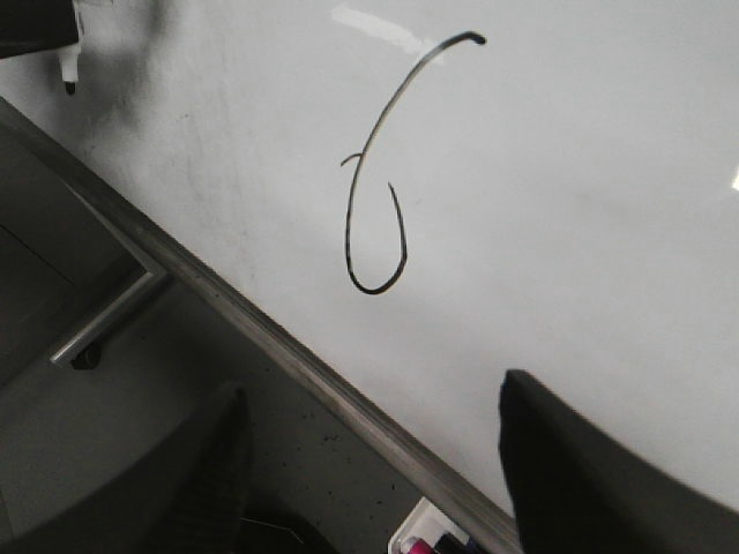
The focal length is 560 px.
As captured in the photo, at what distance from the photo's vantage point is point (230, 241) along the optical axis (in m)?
0.312

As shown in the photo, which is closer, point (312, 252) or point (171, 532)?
point (171, 532)

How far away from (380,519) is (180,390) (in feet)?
1.800

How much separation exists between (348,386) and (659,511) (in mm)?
217

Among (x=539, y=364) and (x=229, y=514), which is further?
(x=539, y=364)

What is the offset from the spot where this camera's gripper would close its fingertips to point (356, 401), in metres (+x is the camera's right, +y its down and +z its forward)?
(-0.009, 0.034, 0.156)

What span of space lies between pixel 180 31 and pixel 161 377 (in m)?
1.174

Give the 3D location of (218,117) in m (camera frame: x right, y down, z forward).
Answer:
(-0.082, -0.078, 0.299)

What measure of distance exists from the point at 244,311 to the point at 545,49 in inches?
8.02

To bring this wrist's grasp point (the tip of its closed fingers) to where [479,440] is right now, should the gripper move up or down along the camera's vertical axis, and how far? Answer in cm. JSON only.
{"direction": "down", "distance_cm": 4.2}

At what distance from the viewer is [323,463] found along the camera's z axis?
115.0cm

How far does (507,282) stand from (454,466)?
0.296 ft

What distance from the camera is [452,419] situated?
24.4cm

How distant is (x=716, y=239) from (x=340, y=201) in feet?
0.487

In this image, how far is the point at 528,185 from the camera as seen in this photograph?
20.2cm

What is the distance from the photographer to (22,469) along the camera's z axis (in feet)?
4.268

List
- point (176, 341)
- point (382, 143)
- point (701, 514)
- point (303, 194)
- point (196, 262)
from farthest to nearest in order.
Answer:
point (176, 341)
point (196, 262)
point (303, 194)
point (382, 143)
point (701, 514)

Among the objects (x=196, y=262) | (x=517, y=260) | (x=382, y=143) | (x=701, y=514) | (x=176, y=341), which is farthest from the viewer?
(x=176, y=341)

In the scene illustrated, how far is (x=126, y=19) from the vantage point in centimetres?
33.2

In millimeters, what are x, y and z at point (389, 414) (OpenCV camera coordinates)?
(7, 70, 265)

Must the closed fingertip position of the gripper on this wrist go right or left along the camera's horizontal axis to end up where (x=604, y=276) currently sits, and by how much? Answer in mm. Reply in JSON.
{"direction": "right", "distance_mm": 77}

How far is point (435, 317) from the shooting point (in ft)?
0.781

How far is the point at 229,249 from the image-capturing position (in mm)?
314

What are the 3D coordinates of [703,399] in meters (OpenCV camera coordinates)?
(0.104, 0.043, 0.181)

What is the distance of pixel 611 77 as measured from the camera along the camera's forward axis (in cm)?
17.9

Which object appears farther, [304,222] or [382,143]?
[304,222]

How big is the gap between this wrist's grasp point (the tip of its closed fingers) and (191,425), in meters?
0.040
